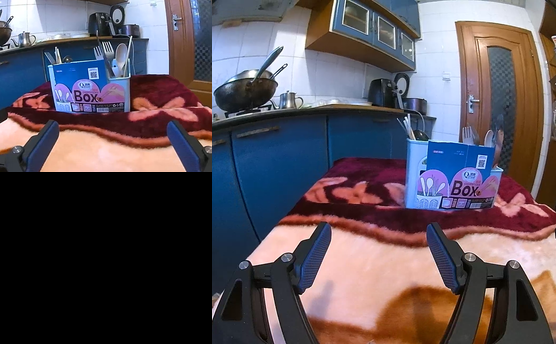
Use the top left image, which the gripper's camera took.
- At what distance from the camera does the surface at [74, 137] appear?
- Estimated at 217 mm.
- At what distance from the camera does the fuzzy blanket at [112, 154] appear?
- Estimated at 173 mm.
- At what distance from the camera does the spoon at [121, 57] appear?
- Estimated at 319 mm.
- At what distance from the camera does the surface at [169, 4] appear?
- Estimated at 1186 mm.
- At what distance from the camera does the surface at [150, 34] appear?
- Estimated at 1491 mm.
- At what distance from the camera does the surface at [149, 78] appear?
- Estimated at 520 mm.
